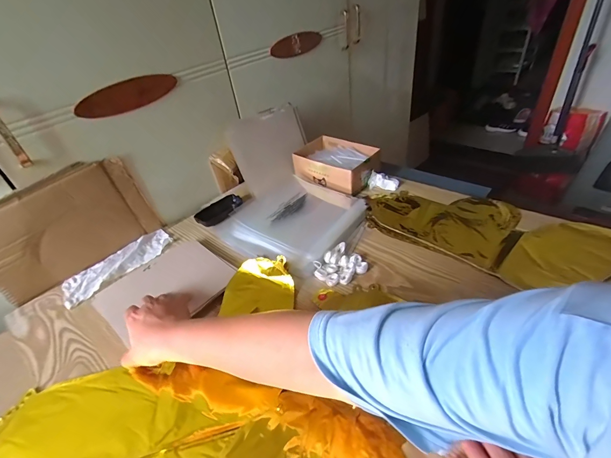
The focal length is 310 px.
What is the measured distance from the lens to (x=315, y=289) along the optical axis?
0.528m

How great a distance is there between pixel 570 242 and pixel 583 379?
0.489 metres

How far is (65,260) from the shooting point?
23.25 inches

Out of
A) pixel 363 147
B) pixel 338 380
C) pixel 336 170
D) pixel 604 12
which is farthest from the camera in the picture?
pixel 604 12

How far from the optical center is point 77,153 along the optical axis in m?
0.551

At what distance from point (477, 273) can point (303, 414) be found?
1.156ft

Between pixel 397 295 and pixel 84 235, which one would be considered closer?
pixel 397 295

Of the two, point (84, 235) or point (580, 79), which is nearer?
point (84, 235)

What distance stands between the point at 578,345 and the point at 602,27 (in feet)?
8.665

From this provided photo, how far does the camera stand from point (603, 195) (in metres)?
1.810

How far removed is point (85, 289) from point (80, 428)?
0.863ft

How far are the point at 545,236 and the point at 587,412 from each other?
0.488 m

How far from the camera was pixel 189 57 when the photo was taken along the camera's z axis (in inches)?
30.24

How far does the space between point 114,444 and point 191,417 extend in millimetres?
88

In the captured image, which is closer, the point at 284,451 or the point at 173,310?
the point at 284,451

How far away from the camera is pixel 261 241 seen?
605mm

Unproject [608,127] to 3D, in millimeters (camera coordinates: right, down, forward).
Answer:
(1910, -642, 1967)

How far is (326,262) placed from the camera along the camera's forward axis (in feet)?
1.820

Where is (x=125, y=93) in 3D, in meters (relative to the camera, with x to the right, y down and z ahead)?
(-0.328, -0.247, 0.568)

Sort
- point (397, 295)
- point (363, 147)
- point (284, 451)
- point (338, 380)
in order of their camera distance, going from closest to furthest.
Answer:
point (338, 380)
point (284, 451)
point (397, 295)
point (363, 147)

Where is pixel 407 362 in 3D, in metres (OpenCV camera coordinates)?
(0.076, 0.099, 0.232)

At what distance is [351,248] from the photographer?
1.942 feet

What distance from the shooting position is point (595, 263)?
1.669 ft
